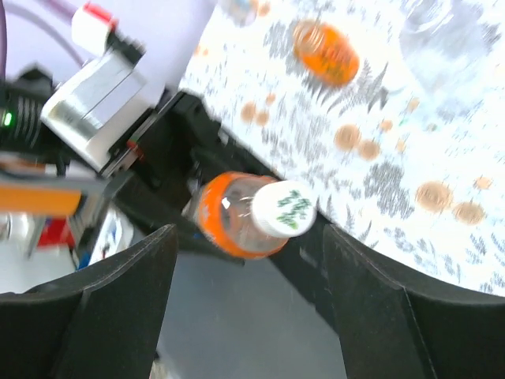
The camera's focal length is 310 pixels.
A time-of-flight sensor at the camera times light round trips. Which gives the shorter round trip: the green-and-white cap at 282,205 or the slim orange bottle at 323,49? the green-and-white cap
If rows were numbered upward starting from the bottom edge, which of the green-and-white cap at 282,205 or the slim orange bottle at 323,49 would be in a higher-numbered row? the slim orange bottle
Assuming the green-and-white cap at 282,205 and the slim orange bottle at 323,49 were identical in real size, which would cover fewer pixels, the green-and-white cap at 282,205 or the slim orange bottle at 323,49? the slim orange bottle
